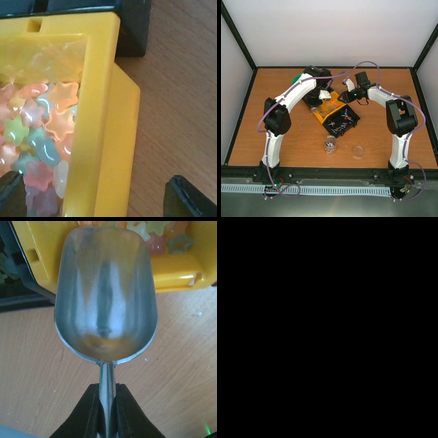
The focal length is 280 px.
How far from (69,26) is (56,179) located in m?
0.099

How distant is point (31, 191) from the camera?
0.567ft

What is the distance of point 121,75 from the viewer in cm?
13.4

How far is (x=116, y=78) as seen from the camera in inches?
5.03

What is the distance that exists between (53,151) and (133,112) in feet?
0.178

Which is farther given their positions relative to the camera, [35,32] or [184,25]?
[184,25]

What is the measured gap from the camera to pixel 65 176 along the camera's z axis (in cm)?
16.5

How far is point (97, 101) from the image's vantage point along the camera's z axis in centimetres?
9.6

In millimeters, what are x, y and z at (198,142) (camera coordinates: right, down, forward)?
(49, 18, 156)

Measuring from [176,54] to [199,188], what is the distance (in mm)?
77

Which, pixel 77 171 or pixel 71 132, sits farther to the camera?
pixel 71 132

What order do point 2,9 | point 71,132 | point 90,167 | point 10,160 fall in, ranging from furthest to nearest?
point 10,160, point 71,132, point 2,9, point 90,167

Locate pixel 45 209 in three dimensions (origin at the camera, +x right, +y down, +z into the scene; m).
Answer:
(-0.038, 0.061, 0.169)

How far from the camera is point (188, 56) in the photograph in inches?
6.55

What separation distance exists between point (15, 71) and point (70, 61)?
0.174ft

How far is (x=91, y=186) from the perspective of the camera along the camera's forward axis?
9.3cm

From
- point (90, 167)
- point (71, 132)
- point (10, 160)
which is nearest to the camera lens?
point (90, 167)

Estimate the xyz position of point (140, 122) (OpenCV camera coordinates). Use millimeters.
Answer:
(19, 8, 169)

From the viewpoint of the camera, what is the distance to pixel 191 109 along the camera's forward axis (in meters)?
0.160

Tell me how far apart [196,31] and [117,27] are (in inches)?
3.33

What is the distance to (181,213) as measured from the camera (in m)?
0.079

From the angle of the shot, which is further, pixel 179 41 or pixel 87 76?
pixel 179 41
